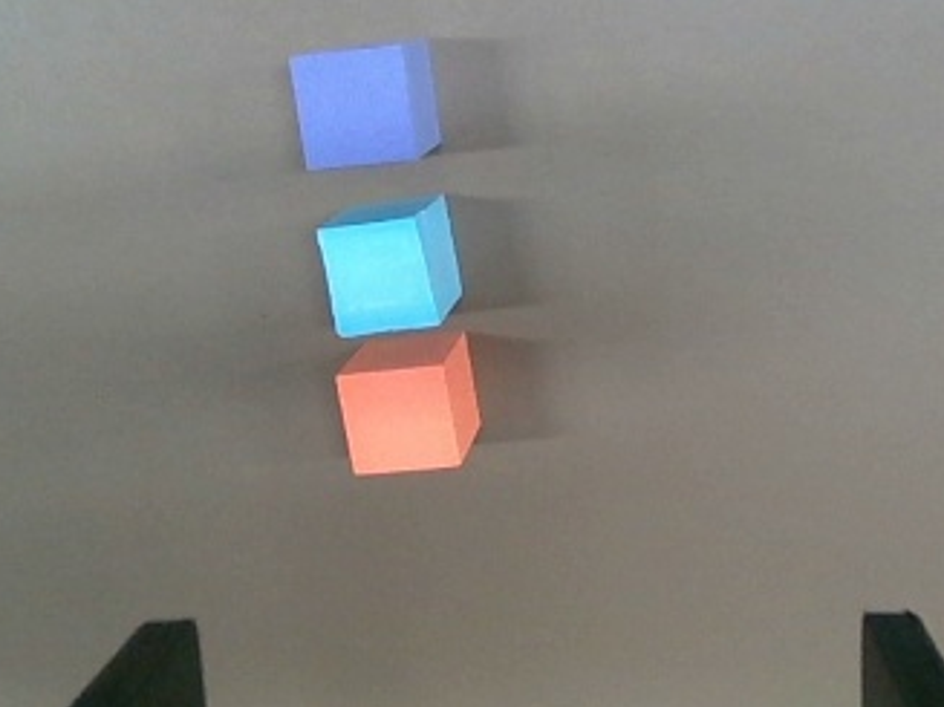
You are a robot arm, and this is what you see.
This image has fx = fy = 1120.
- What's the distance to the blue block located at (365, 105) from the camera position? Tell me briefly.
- Maybe 57 cm.
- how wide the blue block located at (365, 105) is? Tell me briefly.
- I'd say 7 cm.
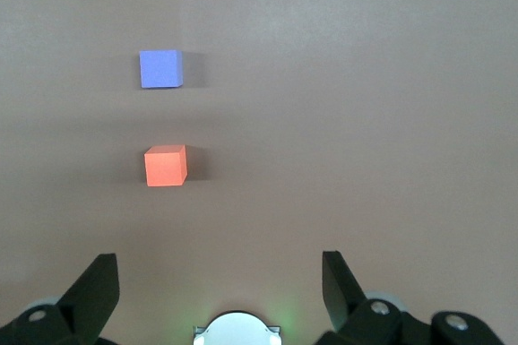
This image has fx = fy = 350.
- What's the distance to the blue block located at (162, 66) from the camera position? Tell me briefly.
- Maybe 57 cm.
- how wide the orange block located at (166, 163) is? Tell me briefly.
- I'd say 7 cm.
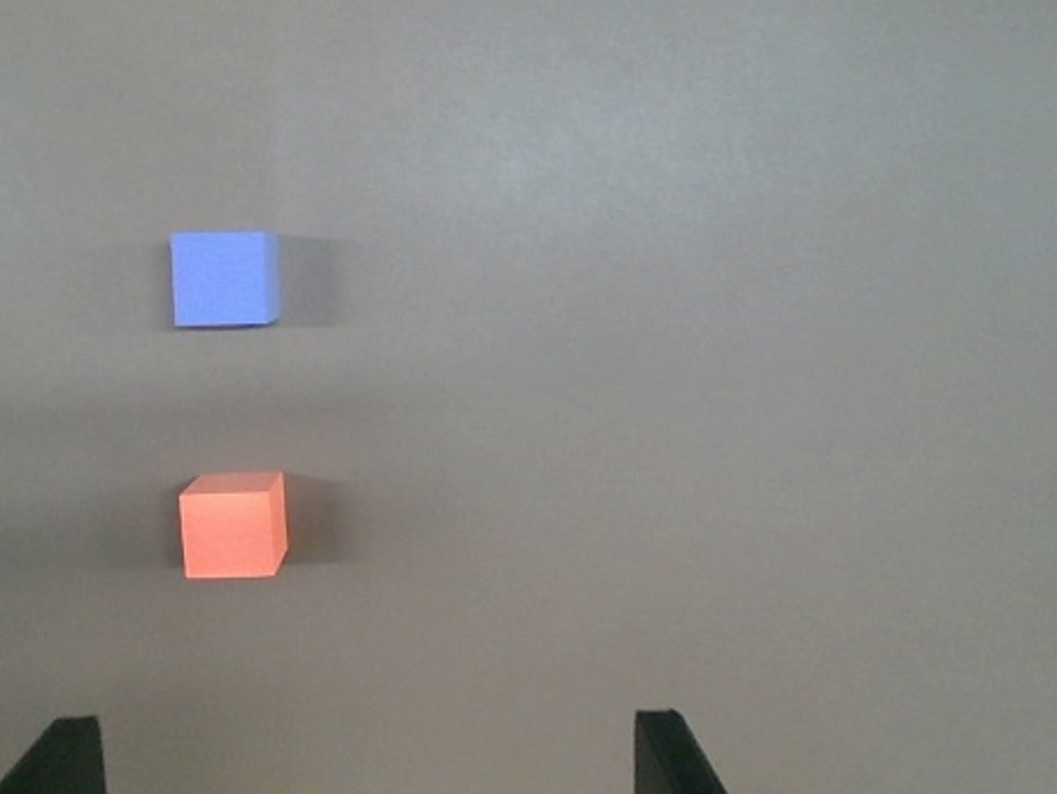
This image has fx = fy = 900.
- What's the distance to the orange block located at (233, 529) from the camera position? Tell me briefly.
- Maybe 61 cm.
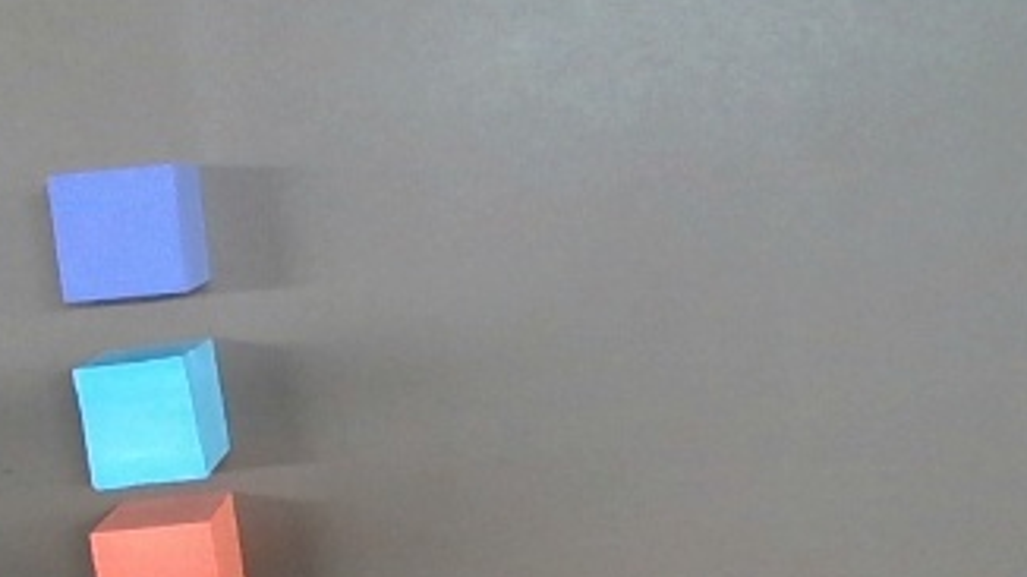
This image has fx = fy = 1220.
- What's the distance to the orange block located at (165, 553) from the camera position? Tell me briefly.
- Maybe 60 cm.
